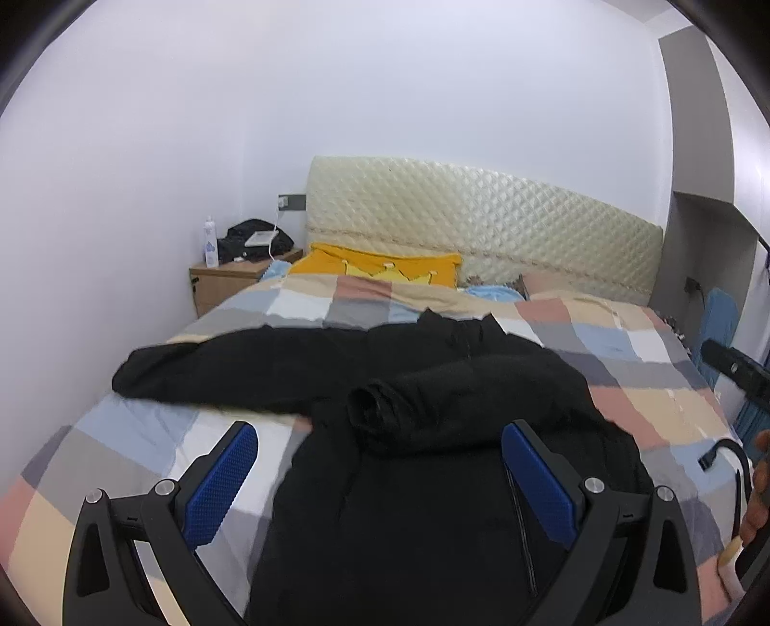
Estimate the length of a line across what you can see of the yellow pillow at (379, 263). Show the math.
Physical size ≈ 56.1 cm
Endpoints: (303, 257), (455, 270)
Size in pixels = √((455 - 303)² + (270 - 257)²) = 153 px
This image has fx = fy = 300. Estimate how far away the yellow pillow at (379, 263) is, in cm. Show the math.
Distance from the camera = focal length × physical size / size in pixels = 300 × 56.1 / 153 = 110.0 cm
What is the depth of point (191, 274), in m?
1.08
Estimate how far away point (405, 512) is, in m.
0.27
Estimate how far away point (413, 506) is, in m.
0.28
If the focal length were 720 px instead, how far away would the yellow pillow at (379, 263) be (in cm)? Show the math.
Distance from the camera = focal length × physical size / size in pixels = 720 × 56.1 / 153 = 264.0 cm
